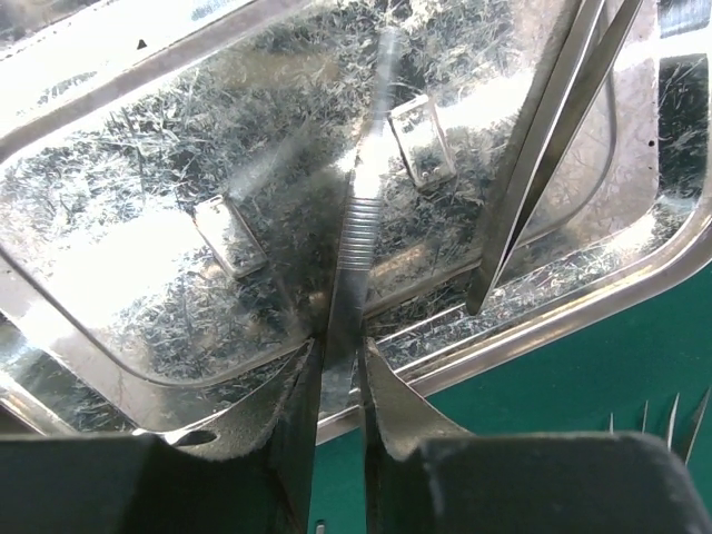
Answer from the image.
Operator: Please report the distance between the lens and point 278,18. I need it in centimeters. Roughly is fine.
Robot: roughly 10 centimeters
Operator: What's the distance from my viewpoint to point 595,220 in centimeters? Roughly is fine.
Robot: roughly 14 centimeters
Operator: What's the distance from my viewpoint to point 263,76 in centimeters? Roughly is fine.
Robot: roughly 11 centimeters
